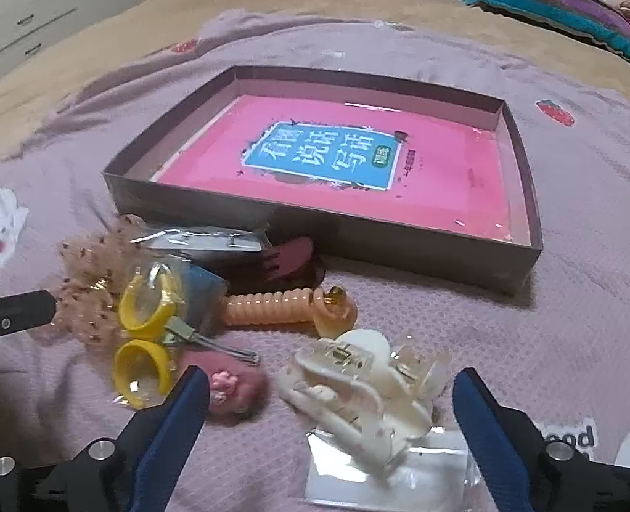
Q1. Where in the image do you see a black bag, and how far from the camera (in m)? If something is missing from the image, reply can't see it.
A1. can't see it

Q2. At which pixel can you see the shallow brown box, and how far away, in m? If something is missing from the image, reply can't see it.
A2. (397, 235), 0.205 meters

Q3. Point to the pink fuzzy clip, then give the depth in m. If something is missing from the image, reply can't see it.
A3. (237, 386), 0.162 meters

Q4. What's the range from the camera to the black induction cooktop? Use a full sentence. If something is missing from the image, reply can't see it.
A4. can't see it

Q5. Measure the straight-line distance from the surface at (347, 177) to the beige dotted bow at (89, 284). Use a full sentence. If something is missing from the image, reply can't see it.
A5. The vector from the surface at (347, 177) to the beige dotted bow at (89, 284) has a length of 0.202 meters.

Q6. depth from camera for the peach spiral clip
Use a full sentence. If something is missing from the image, reply can't see it.
A6. Relative to the camera, the peach spiral clip sits at a depth of 0.202 meters.

